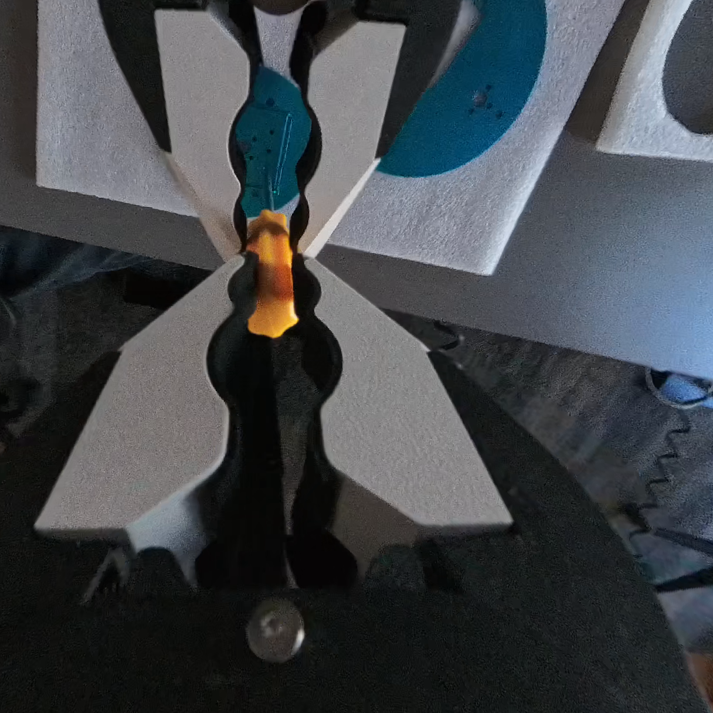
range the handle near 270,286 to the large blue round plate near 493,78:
19.8 cm.
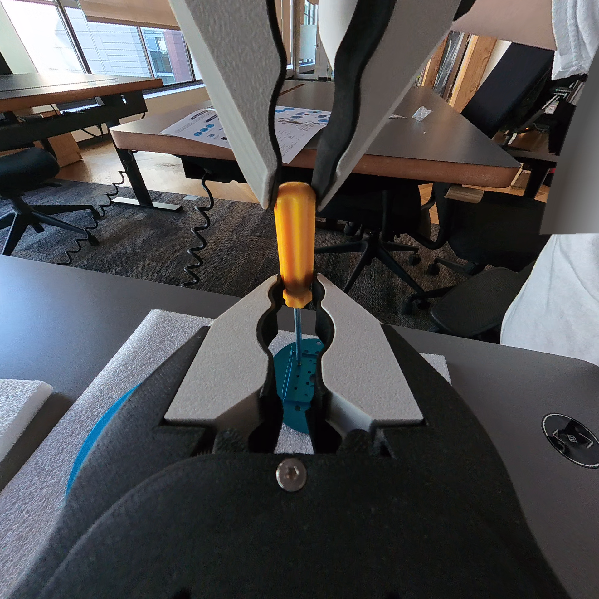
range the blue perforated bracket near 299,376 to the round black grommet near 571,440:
19.5 cm.
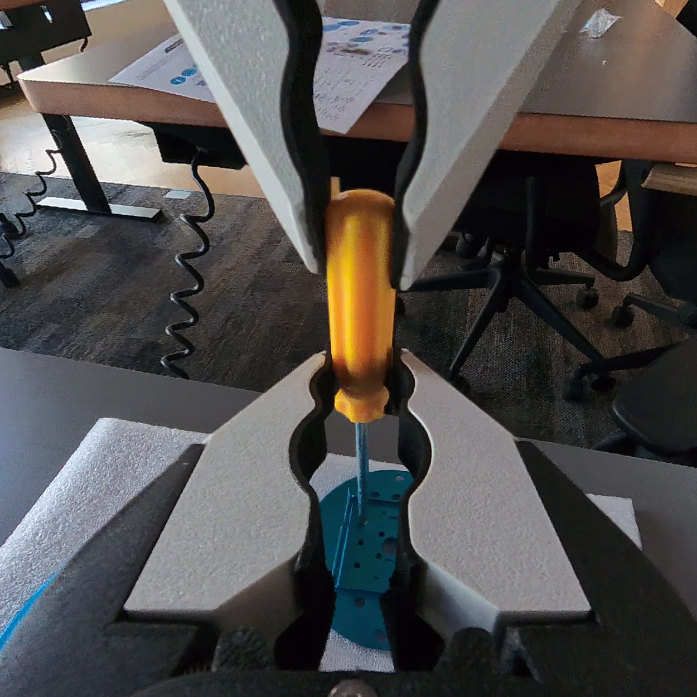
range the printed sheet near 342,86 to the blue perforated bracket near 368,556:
44.2 cm.
